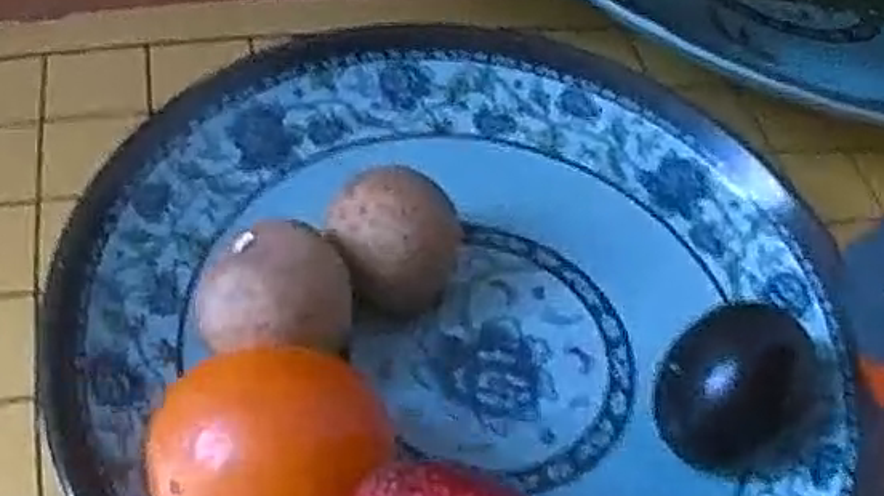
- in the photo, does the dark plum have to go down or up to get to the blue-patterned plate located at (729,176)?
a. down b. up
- b
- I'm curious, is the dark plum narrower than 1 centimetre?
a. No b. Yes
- a
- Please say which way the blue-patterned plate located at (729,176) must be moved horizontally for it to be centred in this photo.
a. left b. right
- a
